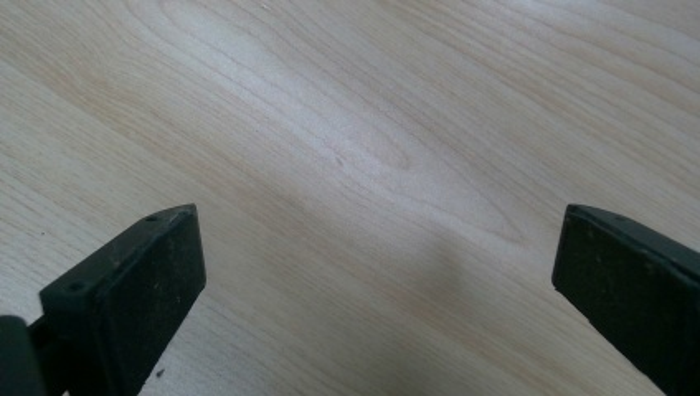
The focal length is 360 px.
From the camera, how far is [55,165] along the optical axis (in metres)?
0.113

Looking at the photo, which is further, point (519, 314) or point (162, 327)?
point (519, 314)

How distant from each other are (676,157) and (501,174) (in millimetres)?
71

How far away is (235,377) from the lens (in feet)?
0.359

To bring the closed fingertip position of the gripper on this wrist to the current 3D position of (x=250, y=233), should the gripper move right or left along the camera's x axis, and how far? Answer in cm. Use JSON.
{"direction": "left", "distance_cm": 4.1}

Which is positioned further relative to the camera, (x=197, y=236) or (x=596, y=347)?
(x=596, y=347)

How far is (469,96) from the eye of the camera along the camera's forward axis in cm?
13.1

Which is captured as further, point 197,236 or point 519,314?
point 519,314

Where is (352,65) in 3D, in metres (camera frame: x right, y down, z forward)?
(0.001, -0.047, 0.128)

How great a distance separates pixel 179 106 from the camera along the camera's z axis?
120mm

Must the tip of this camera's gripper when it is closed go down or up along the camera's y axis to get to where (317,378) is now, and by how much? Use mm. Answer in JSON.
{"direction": "down", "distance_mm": 50}

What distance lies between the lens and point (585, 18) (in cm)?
14.2

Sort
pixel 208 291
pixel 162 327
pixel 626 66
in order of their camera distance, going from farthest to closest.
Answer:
pixel 626 66, pixel 208 291, pixel 162 327

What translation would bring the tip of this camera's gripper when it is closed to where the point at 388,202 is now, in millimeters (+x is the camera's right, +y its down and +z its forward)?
(5, -5, 10)

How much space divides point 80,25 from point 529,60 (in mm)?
160

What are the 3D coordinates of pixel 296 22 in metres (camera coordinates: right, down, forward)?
(-0.019, -0.063, 0.128)

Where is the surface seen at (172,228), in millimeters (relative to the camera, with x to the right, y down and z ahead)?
(-37, 7, 76)

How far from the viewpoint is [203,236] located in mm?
115

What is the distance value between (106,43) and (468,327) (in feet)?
0.506

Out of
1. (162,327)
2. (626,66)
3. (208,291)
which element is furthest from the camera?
(626,66)

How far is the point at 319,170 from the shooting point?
122 millimetres

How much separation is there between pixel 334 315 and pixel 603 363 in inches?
3.68

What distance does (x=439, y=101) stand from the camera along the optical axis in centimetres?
13.0

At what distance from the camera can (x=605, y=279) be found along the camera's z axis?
7.4 centimetres

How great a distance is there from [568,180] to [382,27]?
0.291 ft

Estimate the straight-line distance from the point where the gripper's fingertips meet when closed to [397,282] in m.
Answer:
0.024

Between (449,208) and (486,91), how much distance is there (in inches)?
1.84
